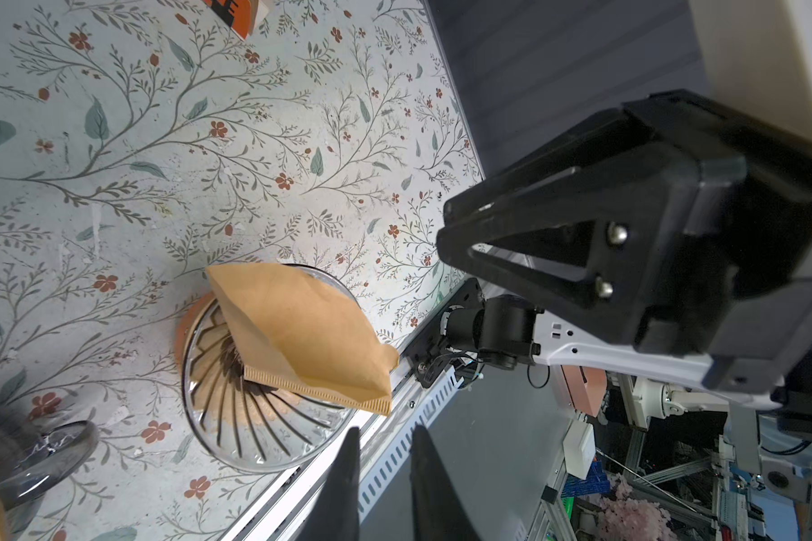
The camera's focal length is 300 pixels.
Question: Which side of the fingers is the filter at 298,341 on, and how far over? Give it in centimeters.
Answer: Left 4.2 centimeters

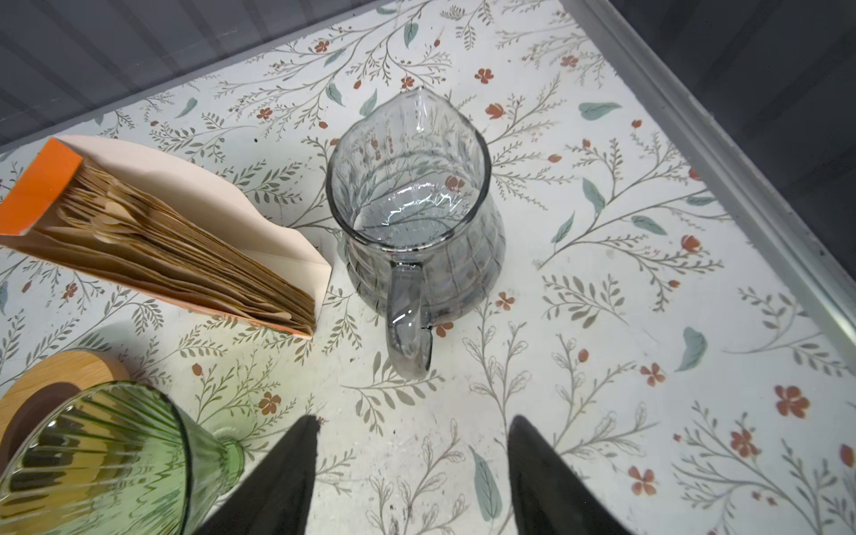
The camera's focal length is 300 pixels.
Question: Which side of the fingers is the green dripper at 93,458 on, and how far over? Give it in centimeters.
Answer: Left 16.5 centimeters

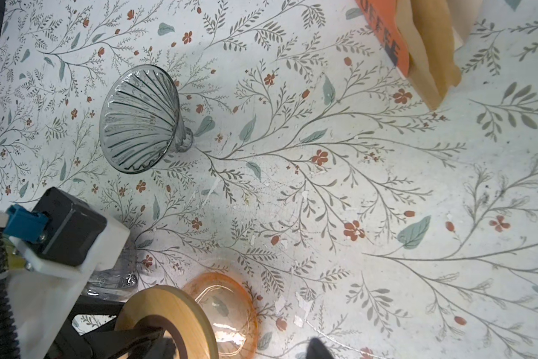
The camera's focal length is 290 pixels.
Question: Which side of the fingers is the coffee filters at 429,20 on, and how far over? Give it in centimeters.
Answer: Right 13.5 centimeters

